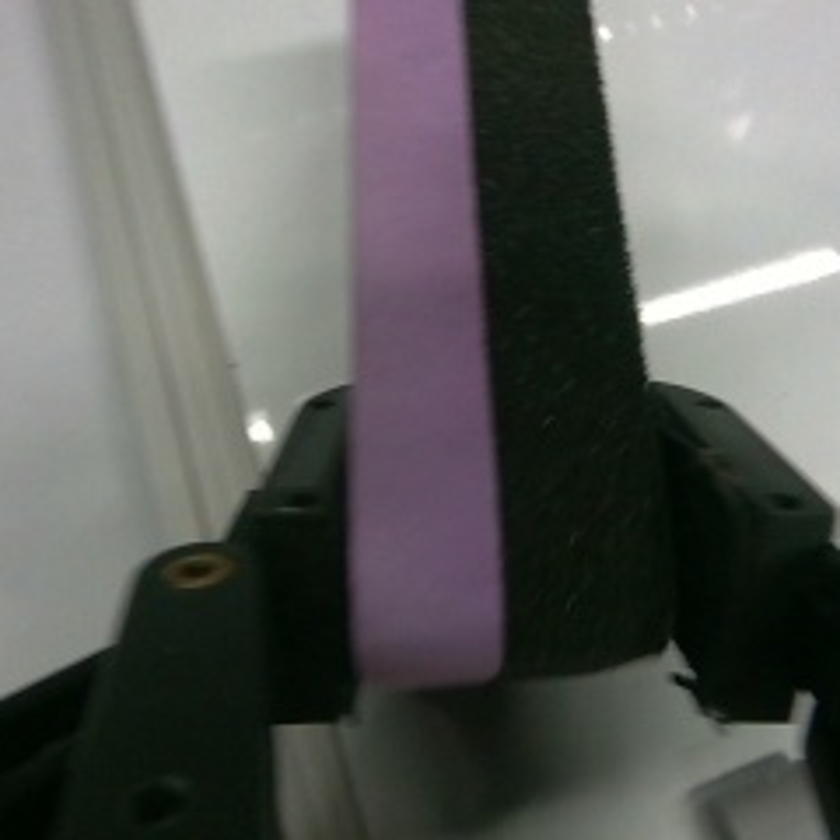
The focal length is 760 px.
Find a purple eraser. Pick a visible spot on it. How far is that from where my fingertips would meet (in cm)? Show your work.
Where the fingertips would meet: pixel (502, 471), depth: about 11.4 cm
Purple eraser: pixel (425, 495), depth: about 7.7 cm
Ahead = object depth - fingertip depth = 7.7 - 11.4 = -3.7 cm
Right of the fingertips: about -1.1 cm
Down from the fingertips: about 0.0 cm
Total distance = sqrt(ahead^2 + right^2 + down^2) = sqrt((-3.7)^2 + (-1.1)^2 + 0.0^2) = 3.9 cm
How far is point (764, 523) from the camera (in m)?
0.07
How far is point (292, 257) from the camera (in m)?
0.14
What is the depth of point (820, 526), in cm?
7.3
